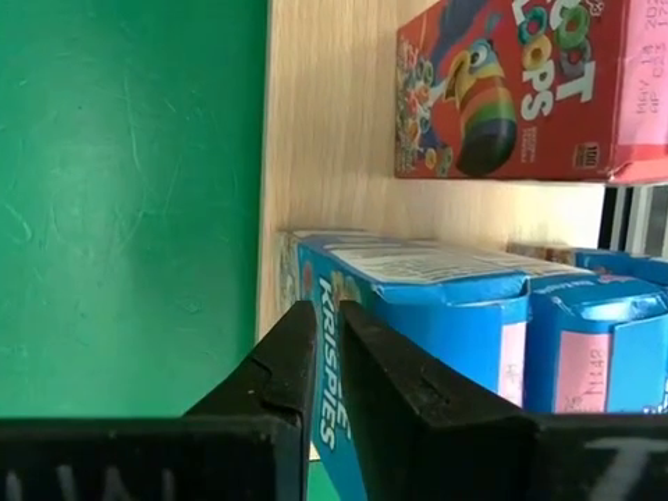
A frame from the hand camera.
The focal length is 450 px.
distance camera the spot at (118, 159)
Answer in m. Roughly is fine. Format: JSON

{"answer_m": 0.23}

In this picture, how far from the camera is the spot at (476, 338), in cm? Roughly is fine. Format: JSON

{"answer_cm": 11}

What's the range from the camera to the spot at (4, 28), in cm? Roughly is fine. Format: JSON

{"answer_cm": 20}

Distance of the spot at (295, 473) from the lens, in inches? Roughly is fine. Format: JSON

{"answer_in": 2}

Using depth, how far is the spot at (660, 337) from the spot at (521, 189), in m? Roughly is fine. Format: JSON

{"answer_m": 0.14}

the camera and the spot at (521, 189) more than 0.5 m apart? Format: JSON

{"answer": false}

